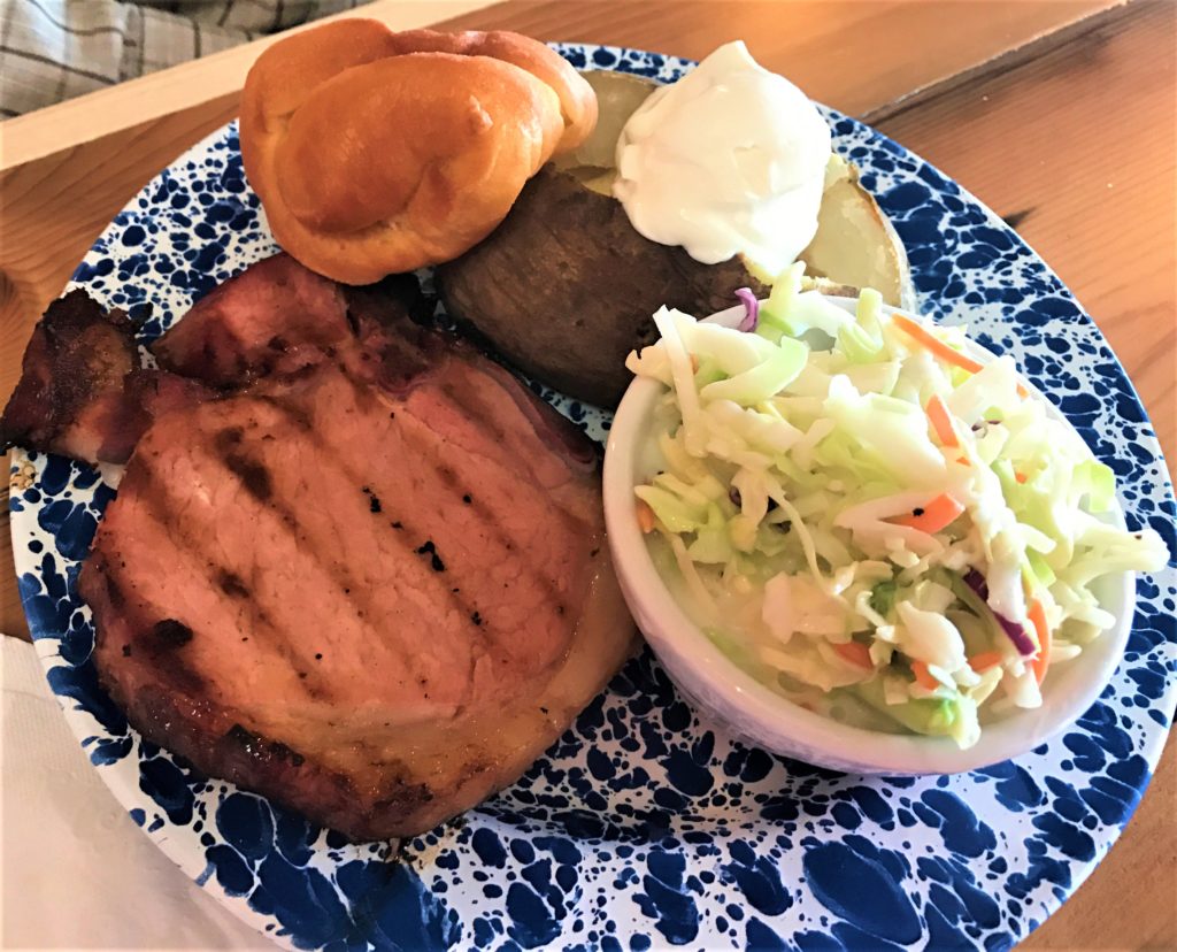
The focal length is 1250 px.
<question>gripper aperture needed for the white bowl?</question>
<answer>around 9.6 centimetres</answer>
<question>gripper aperture needed for the grilled pork chop?</question>
<answer>around 11.6 centimetres</answer>
<question>gripper aperture needed for the baked potato?</question>
<answer>around 8.0 centimetres</answer>
<question>gripper aperture needed for the shredded cabbage?</question>
<answer>around 10.9 centimetres</answer>
